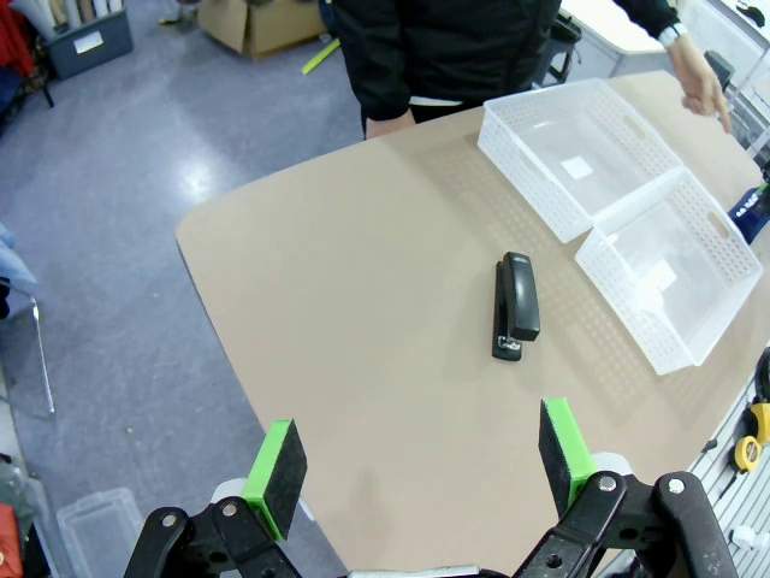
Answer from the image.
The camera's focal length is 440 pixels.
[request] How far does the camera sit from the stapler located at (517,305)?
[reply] 42.7 cm
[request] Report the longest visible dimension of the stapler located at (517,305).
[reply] 11.9 cm
